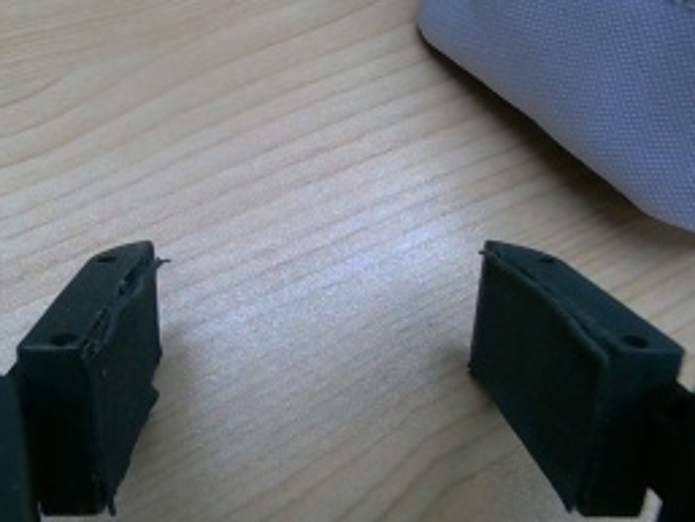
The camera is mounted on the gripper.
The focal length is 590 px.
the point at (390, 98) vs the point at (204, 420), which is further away I'd go with the point at (390, 98).
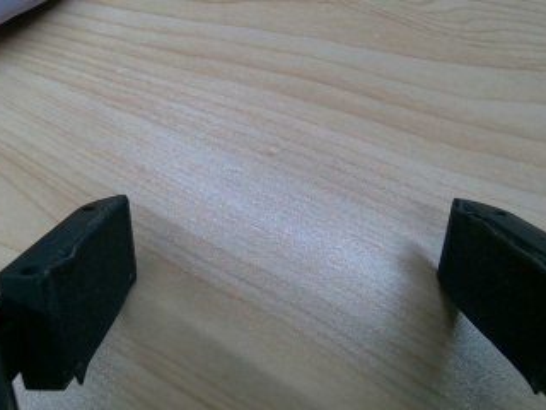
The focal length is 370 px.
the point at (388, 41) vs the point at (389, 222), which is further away I'd go with the point at (388, 41).
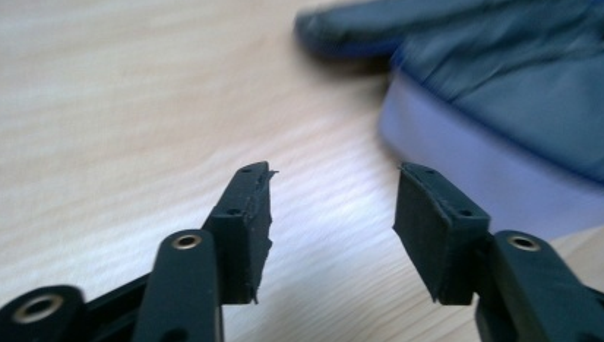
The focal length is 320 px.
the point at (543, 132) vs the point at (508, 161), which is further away I'd go with the point at (543, 132).
